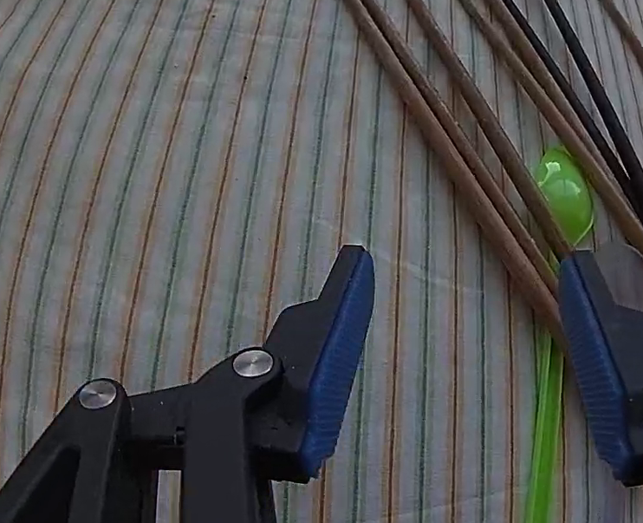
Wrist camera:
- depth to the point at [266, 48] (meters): 0.170
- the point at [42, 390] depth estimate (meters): 0.131
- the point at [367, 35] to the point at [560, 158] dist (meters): 0.084
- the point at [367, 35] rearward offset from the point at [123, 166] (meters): 0.027
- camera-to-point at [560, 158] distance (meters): 0.177
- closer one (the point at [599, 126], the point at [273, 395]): point at [273, 395]
